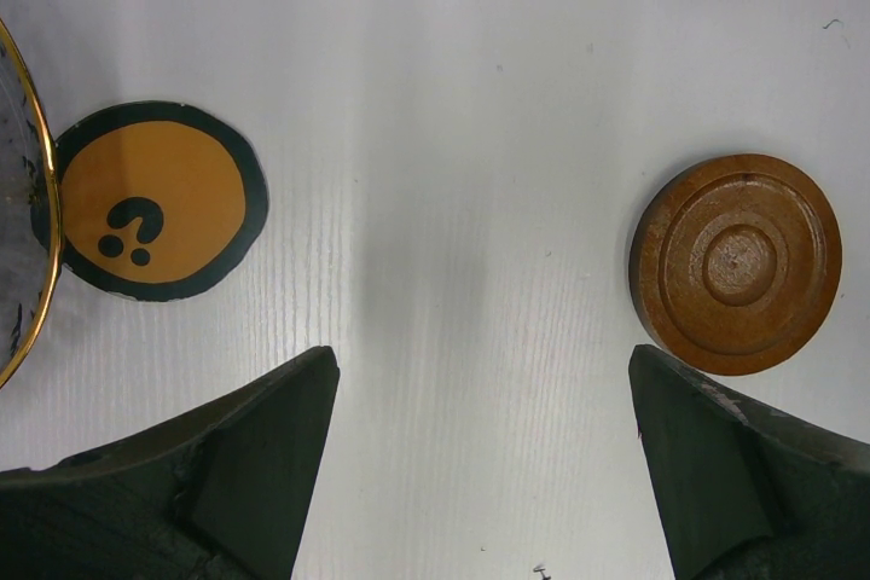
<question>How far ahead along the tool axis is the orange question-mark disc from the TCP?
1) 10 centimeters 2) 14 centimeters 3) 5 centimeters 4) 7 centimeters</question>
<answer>1)</answer>
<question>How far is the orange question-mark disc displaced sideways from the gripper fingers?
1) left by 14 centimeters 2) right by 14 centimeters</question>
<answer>1)</answer>
